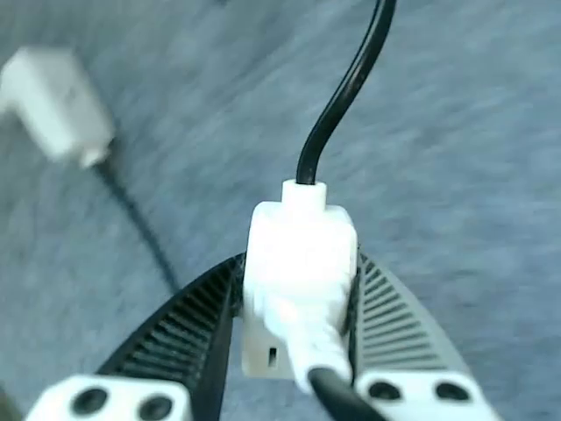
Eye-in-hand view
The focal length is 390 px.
- the white socket block at [301, 254] further than 27 centimeters from cam
- No.
- Range to point [278, 99]? A rough figure will do.
- Estimated at 18 centimeters.
- Point [466, 47] is less than 10 centimeters from camera, true?
- No.
- Point [394, 84] and point [237, 82]: which one is nearer to the camera?
- Point [394, 84].
